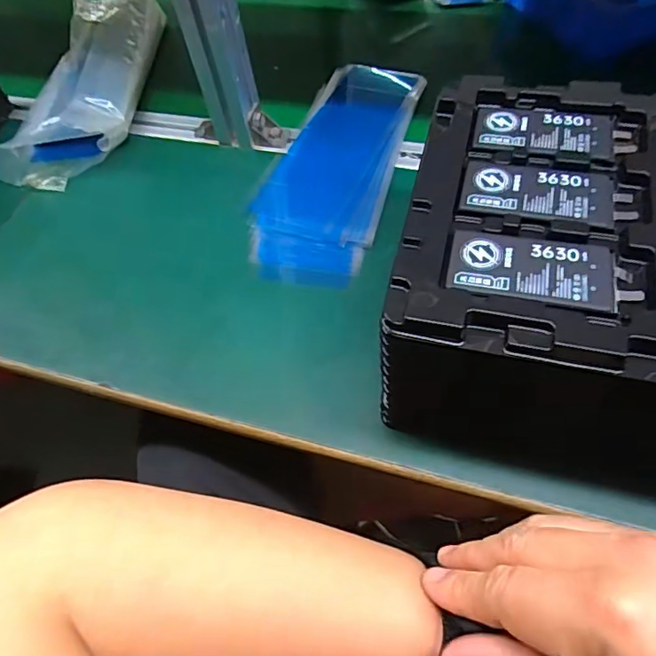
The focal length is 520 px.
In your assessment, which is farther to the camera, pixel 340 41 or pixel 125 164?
pixel 340 41

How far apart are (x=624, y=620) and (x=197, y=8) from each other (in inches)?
19.64

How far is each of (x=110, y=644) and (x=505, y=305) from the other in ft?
0.725

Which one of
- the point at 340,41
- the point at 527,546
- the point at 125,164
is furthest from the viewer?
the point at 340,41

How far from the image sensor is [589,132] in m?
0.335

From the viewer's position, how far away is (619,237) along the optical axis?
11.50 inches

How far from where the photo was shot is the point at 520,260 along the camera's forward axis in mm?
285

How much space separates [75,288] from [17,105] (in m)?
0.326

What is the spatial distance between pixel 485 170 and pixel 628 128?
0.338ft

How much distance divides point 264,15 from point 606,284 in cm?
68.0

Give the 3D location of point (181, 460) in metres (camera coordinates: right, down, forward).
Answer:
(-0.130, 0.117, 0.460)

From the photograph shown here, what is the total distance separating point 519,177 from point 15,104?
0.614 m

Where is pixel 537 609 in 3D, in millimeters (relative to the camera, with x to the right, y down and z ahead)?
(67, 90, 166)

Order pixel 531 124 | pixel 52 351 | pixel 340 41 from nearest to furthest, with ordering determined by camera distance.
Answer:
pixel 531 124 < pixel 52 351 < pixel 340 41

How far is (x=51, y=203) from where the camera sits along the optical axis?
1.752 ft

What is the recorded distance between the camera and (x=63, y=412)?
1.264 meters

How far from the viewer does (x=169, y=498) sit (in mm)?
207

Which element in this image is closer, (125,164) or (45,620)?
(45,620)

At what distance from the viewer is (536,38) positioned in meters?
0.631

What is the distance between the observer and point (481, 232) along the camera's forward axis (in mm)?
300

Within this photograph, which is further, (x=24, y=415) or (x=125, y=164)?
(x=24, y=415)

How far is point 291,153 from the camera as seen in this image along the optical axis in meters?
0.529

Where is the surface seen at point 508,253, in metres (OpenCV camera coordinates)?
(0.099, -0.041, 0.289)
